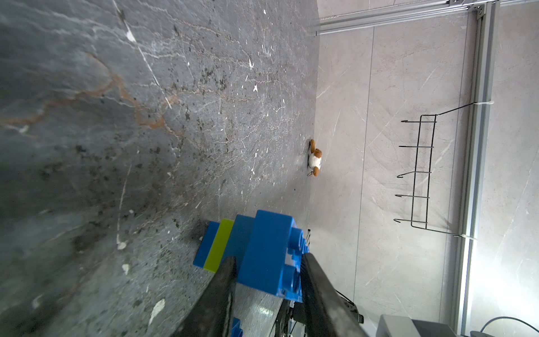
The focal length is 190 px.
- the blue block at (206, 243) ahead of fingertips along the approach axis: 1.5 inches
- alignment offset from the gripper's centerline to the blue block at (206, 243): Left by 1.8 inches and down by 1.1 inches
